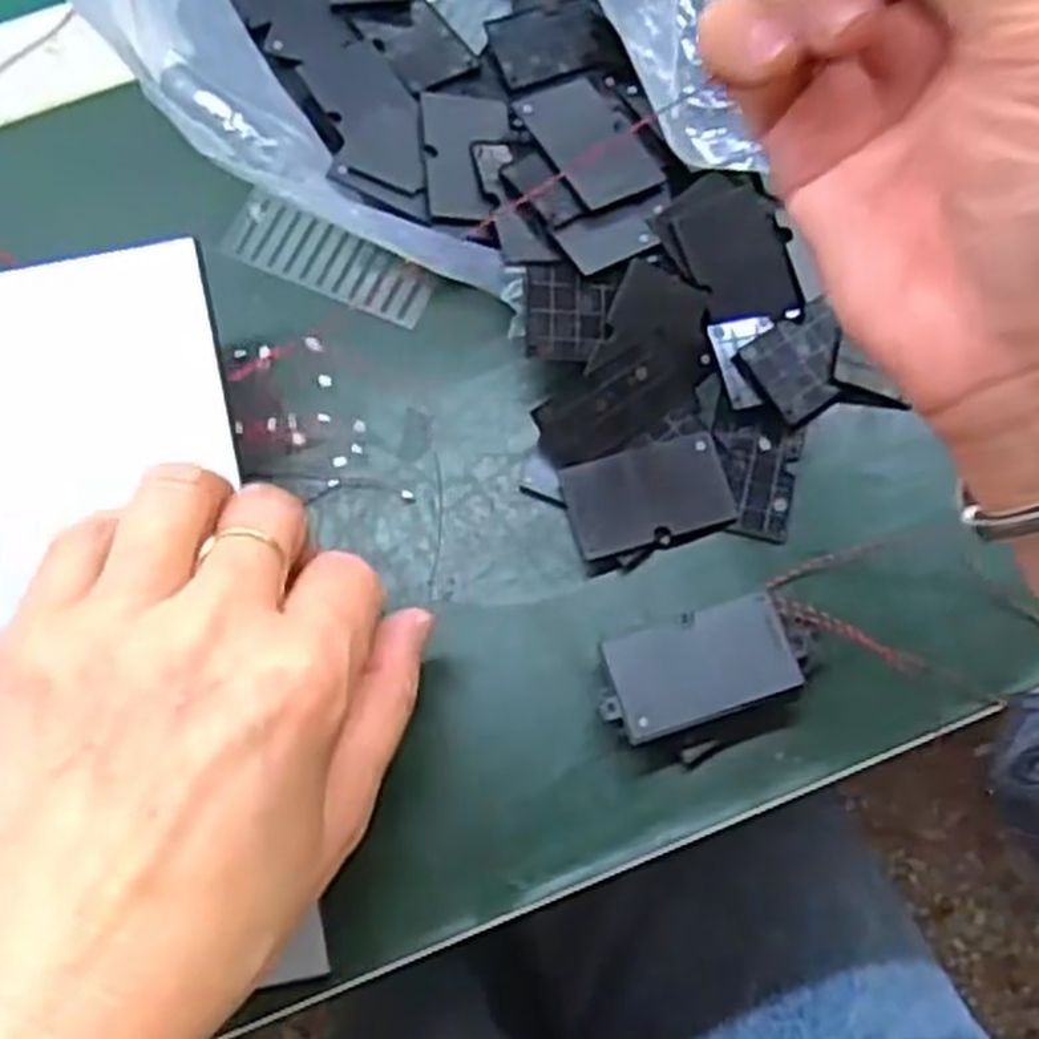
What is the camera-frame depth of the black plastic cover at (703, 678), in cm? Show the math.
Edge pixels: (603, 715), (794, 654)
Real size across the line of sight ≈ 5.7 cm
Size in the image = √((794 - 603)² + (715 - 654)²) = 201 px
Focal length ≈ 1070 px
Distance from the camera = focal length × real size / size in the image = 1070 × 5.7 / 201 = 30.3 cm
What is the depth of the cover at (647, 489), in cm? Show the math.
Edge pixels: (567, 517), (725, 475)
Real size across the line of sight ≈ 4.9 cm
Size in the image = √((725 - 567)² + (517 - 475)²) = 163 px
Distance from the camera = focal length × real size / size in the image = 1070 × 4.9 / 163 = 32.2 cm
